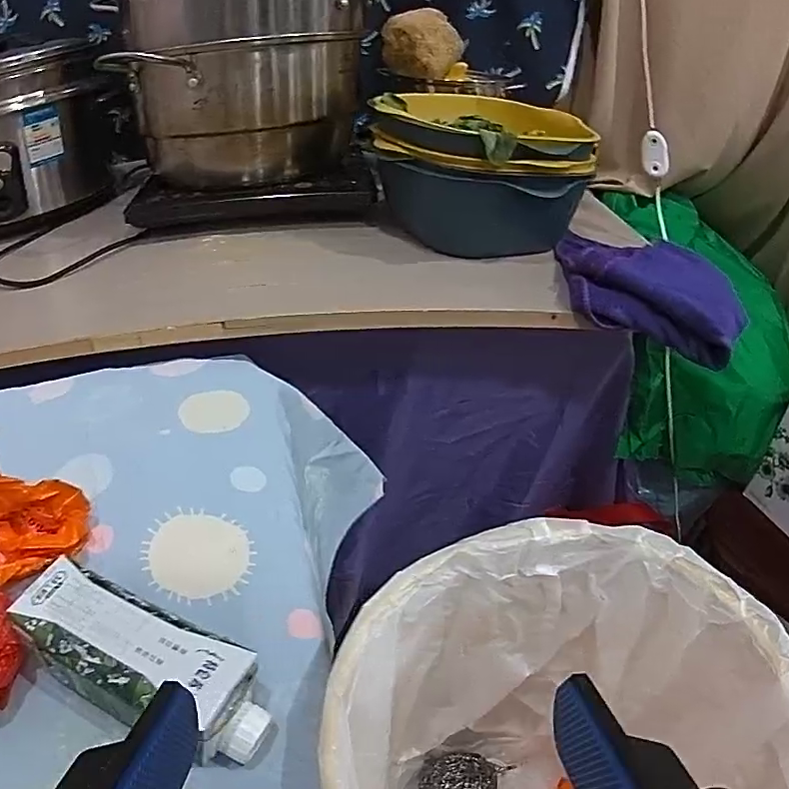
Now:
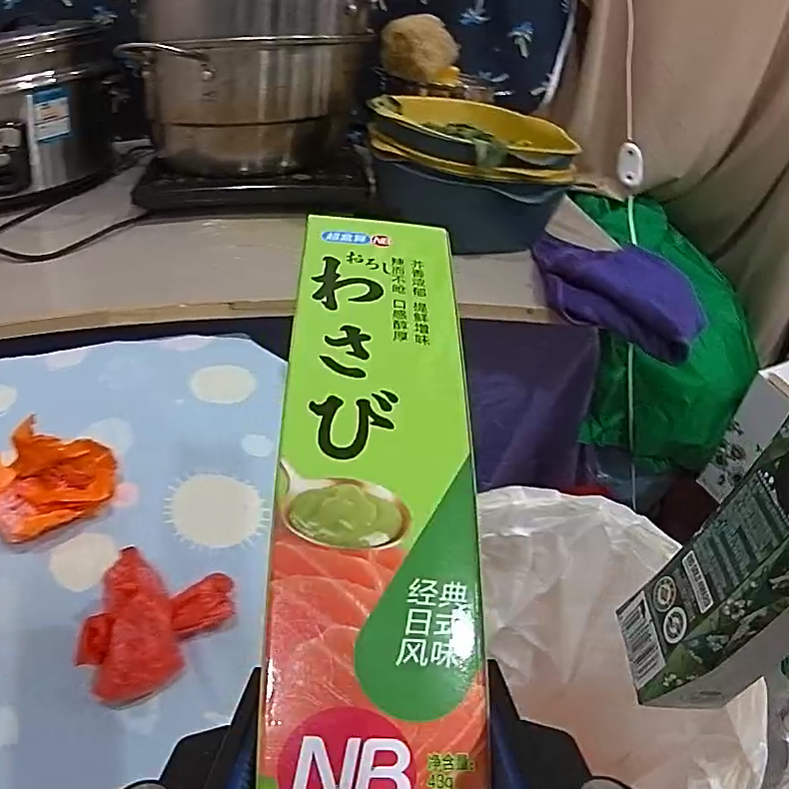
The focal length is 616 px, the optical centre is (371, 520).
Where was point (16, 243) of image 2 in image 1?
[10, 269]
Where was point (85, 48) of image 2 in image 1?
[75, 66]
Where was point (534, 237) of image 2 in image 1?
[556, 236]
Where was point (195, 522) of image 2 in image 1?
[175, 569]
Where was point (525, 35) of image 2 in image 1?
[535, 26]
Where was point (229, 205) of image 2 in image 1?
[227, 218]
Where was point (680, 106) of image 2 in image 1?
[703, 92]
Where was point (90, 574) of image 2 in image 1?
hidden
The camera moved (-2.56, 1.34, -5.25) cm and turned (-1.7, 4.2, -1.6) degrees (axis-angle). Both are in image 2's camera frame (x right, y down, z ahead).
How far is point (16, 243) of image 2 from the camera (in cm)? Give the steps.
Same point in image 1: (10, 269)
Lens distortion: too large to triangulate
Estimated depth ≈ 59.1 cm
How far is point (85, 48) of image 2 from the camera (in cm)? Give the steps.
Same point in image 1: (75, 66)
Lens distortion: too large to triangulate
Estimated depth ≈ 57.4 cm
